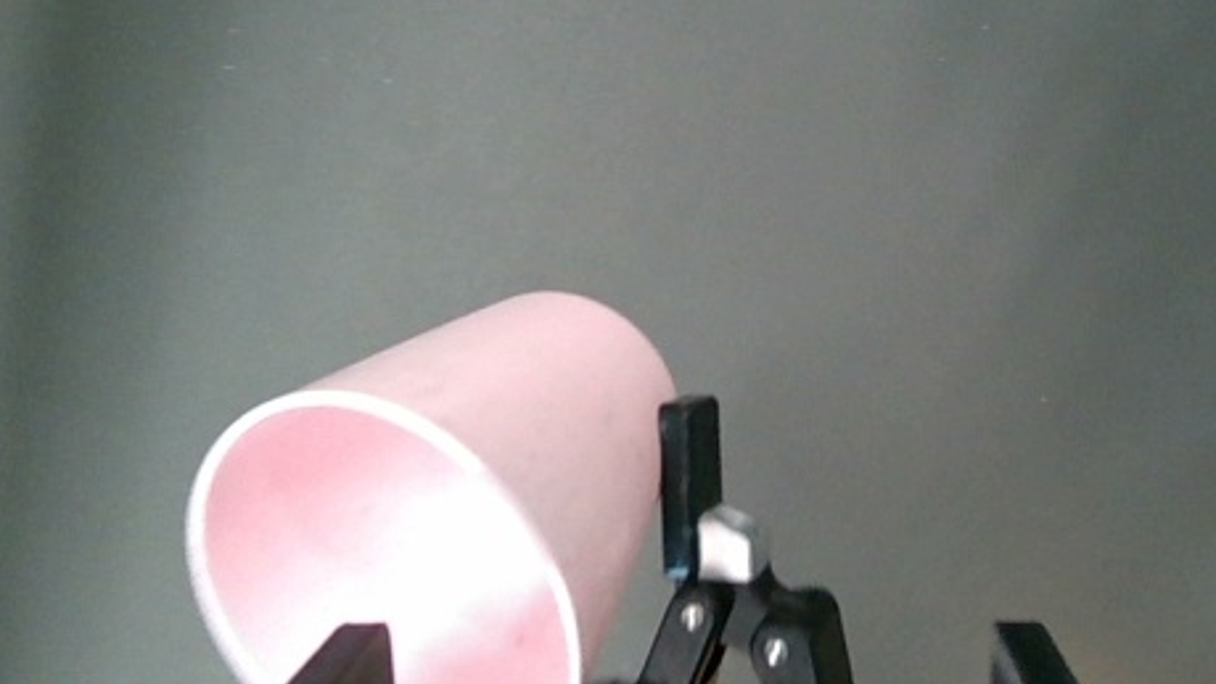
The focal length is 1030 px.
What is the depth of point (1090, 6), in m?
0.535
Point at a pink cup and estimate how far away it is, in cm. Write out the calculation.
Pixel: (331, 495)
Opposite edges: (223, 433), (618, 597)
Size in the image = sqrt((618 - 223)**2 + (597 - 433)**2) = 428 px
True size ~ 8.6 cm
Depth = focal length * true size / size in the image = 1030 * 8.6 / 428 = 20.7 cm
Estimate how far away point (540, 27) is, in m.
0.561
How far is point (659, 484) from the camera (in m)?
0.245
